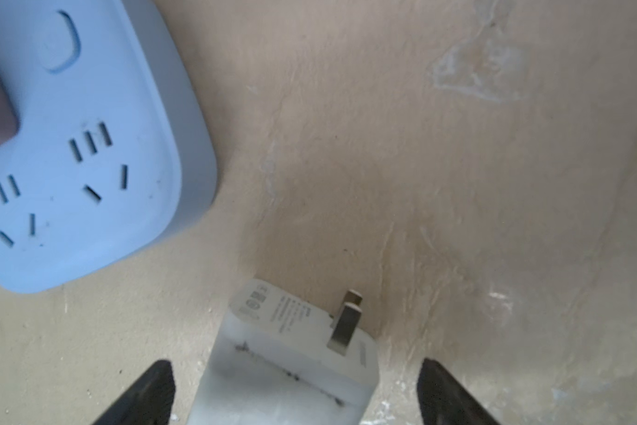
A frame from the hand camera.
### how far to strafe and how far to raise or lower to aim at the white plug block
0.3 centimeters left; 0.7 centimeters down

